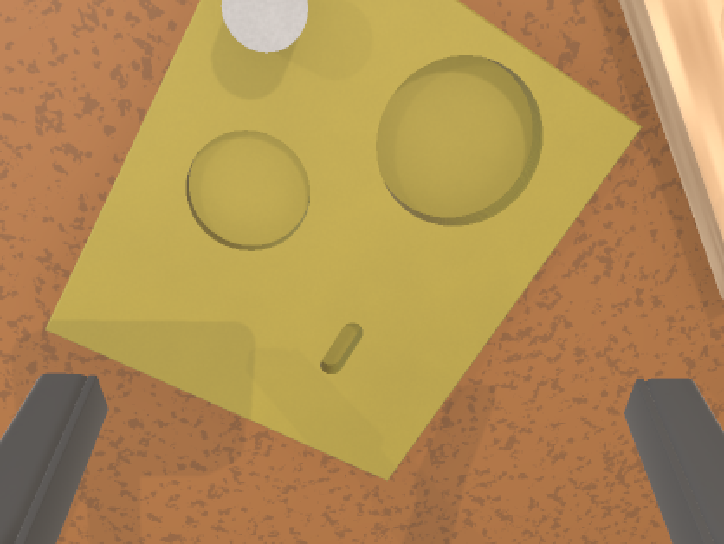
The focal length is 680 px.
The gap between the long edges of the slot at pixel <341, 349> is 6mm.
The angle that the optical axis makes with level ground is 69 deg.
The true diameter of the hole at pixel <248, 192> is 30mm.
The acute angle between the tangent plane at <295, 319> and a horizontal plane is 0 deg.
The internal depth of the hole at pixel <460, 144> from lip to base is 8mm.
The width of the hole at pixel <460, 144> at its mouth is 41mm.
